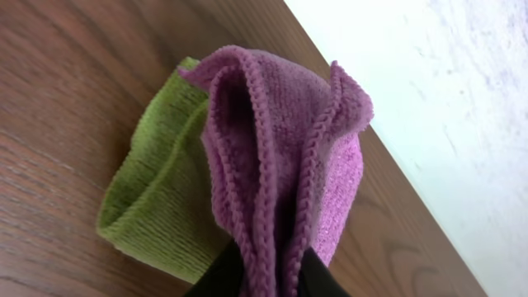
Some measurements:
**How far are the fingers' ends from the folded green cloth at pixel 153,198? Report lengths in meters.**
approximately 0.059m

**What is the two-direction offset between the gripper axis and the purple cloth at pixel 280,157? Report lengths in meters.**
0.005m right / 0.034m up

